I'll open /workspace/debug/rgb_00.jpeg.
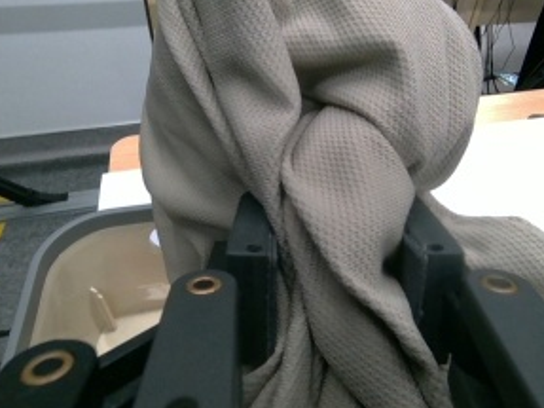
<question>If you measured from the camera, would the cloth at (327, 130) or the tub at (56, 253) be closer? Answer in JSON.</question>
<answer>{"value": "cloth"}</answer>
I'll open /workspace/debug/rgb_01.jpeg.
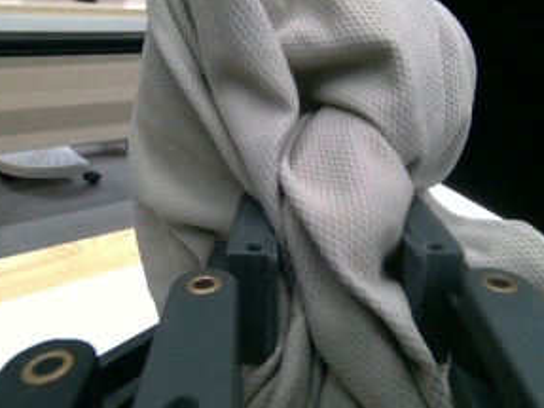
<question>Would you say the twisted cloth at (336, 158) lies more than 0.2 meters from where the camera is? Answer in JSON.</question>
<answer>{"value": false}</answer>
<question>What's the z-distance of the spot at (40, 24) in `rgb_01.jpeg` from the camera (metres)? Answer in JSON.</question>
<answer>{"value_m": 1.084}</answer>
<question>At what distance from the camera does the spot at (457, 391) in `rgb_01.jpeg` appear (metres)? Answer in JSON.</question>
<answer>{"value_m": 0.069}</answer>
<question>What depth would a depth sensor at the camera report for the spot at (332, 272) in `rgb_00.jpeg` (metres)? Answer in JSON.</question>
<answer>{"value_m": 0.077}</answer>
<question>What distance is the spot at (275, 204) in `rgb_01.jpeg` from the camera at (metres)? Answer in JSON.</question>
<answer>{"value_m": 0.082}</answer>
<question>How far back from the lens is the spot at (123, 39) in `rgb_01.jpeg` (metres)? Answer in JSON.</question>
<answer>{"value_m": 1.212}</answer>
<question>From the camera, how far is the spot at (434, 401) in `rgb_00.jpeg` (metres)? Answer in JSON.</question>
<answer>{"value_m": 0.073}</answer>
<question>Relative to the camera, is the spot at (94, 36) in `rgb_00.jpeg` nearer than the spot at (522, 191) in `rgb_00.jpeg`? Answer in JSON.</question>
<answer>{"value": false}</answer>
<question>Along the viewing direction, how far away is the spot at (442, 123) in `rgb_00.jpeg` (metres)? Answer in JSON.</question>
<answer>{"value_m": 0.084}</answer>
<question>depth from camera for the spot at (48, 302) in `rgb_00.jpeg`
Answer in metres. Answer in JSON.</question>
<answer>{"value_m": 0.209}</answer>
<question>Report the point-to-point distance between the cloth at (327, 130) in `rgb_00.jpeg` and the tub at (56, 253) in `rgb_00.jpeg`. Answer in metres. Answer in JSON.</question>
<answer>{"value_m": 0.194}</answer>
